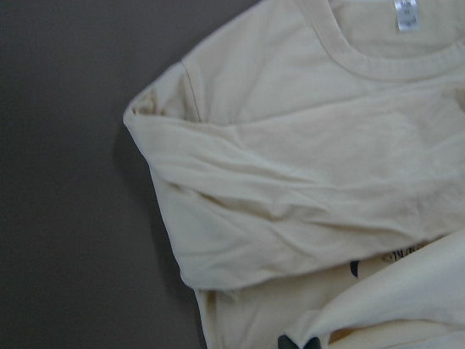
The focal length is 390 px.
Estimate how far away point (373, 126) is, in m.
0.324
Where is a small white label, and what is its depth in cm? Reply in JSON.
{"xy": [405, 6], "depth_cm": 35.4}
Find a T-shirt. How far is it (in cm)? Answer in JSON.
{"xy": [341, 146], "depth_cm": 31.4}
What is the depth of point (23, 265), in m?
0.287
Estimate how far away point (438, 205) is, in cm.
31.2
